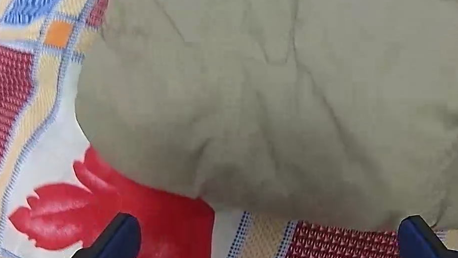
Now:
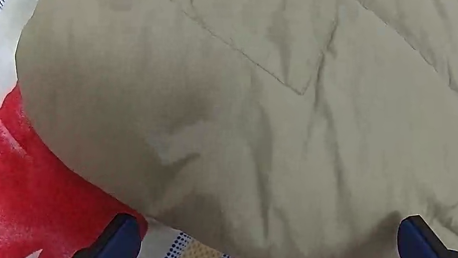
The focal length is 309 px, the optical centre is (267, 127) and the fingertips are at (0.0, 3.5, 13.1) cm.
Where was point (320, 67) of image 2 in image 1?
[293, 37]
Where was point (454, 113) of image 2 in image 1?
[451, 22]
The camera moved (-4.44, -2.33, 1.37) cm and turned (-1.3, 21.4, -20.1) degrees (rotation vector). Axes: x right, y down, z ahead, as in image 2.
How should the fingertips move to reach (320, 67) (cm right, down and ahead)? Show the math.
In image 1: (293, 37)
Lens distortion: small
Without the rotation = (293, 37) rotated by (1.3, -21.4, 20.1) degrees = (210, 22)
Disparity in x = 210 - 320 = -110 px
Pixels from centre = 210 - 267 = -57 px
Depth = (focal length * move right - pixels from centre * move ahead) / disparity = (309 * (-4.44) - (-57) * 1.37) / (-110) = (-1371.96 - (-78.09)) / (-110) = -1293.87 / (-110) = 11.8 cm
Right of the camera = (x - centre x) * depth / focal length = (320 - 267) * 11.8 / 309 = 2.0 cm
Down from the camera = (y - centre y) * depth / focal length = (67 - 127) * 11.8 / 309 = -2.3 cm
From the fingertips = (right, down, depth) - fingertips = (2.0, -2.3, 11.8) - (0.0, 3.5, 13.1) = (2.0, -5.8, -1.3) cm
Would the fingertips close on that exact spot? no
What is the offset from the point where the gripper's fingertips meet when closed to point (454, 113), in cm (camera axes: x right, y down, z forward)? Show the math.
In image 1: (451, 22)
Lens distortion: significant, but it mostly cancels in the depth
Without the rotation = (451, 22) rotated by (1.3, -21.4, 20.1) degrees = (342, 72)
Disparity in x = 342 - 454 = -112 px
Pixels from centre = 342 - 267 = 75 px
Depth = (focal length * move right - pixels from centre * move ahead) / disparity = (309 * (-4.44) - 75 * 1.37) / (-112) = (-1371.96 - 102.75) / (-112) = -1474.71 / (-112) = 13.2 cm
Right of the camera ≈ 9.3 cm
Down from the camera ≈ -0.7 cm
From the fingertips = (right, down, depth) - fingertips = (9.3, -0.7, 13.2) - (0.0, 3.5, 13.1) = (9.3, -4.2, 0.1) cm
Would the fingertips close on that exact spot? no
